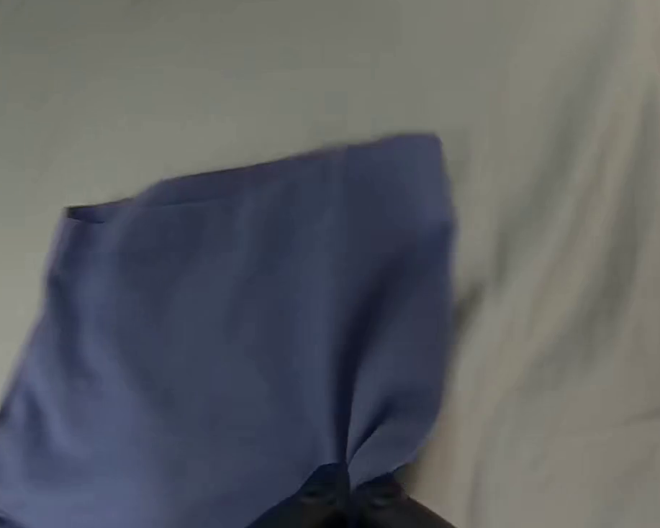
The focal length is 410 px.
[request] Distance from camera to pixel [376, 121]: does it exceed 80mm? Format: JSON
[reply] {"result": true}
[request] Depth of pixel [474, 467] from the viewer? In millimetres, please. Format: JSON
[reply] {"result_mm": 106}
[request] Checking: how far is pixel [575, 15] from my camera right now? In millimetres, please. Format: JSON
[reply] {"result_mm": 159}
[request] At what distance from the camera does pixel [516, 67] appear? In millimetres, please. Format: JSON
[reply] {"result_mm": 150}
